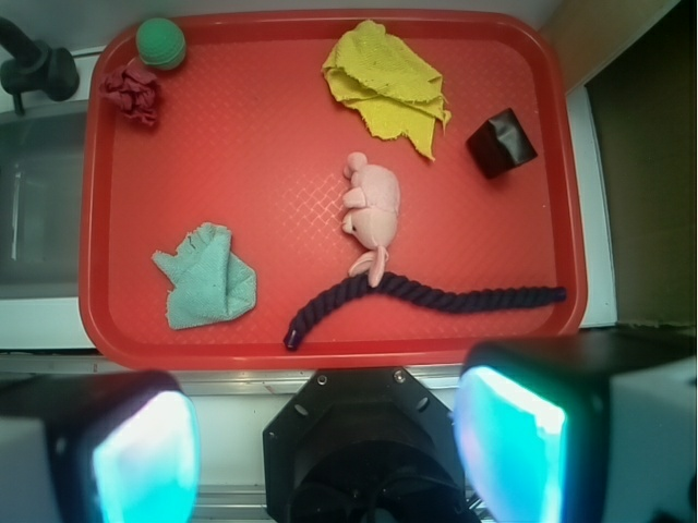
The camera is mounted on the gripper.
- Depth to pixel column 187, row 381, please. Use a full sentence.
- Looking through the camera, pixel column 187, row 381 is about 29.0 centimeters away.
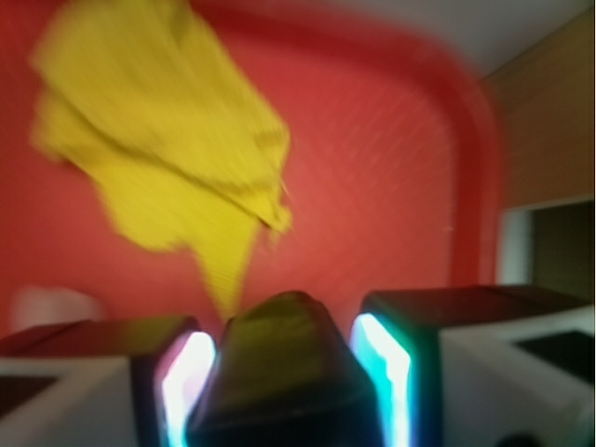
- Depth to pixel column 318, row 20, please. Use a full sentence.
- Looking through the camera, pixel column 318, row 20 is about 12.8 centimeters away.
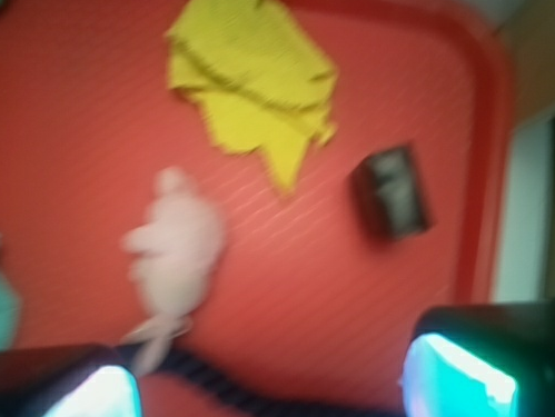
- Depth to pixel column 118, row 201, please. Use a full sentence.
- Looking through the camera, pixel column 118, row 201 is about 21.6 centimeters away.
